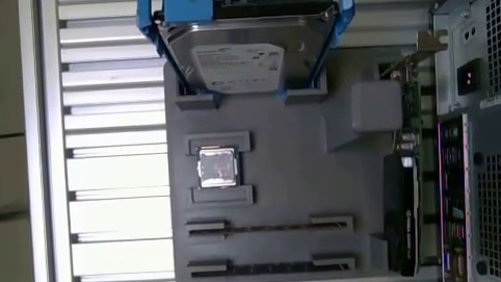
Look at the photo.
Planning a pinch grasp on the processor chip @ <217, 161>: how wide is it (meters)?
0.034m
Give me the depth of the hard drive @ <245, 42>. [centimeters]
24.7cm
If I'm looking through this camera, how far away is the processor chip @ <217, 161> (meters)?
0.359m
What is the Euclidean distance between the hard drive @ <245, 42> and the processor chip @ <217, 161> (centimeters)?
13.2cm
